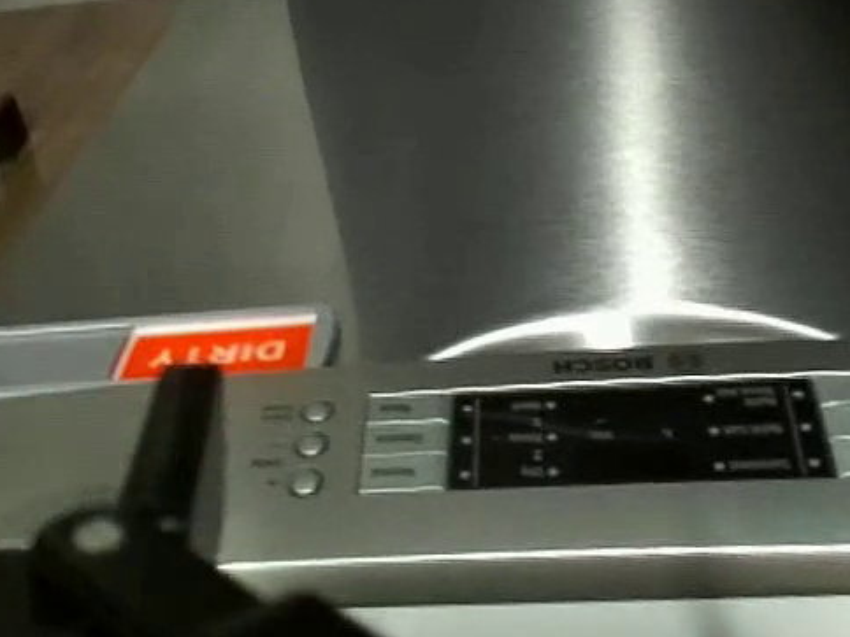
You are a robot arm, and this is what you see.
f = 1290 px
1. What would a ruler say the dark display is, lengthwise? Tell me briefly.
Roughly 119 millimeters at its longest.
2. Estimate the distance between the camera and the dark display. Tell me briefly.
Somewhere near 422 millimeters.
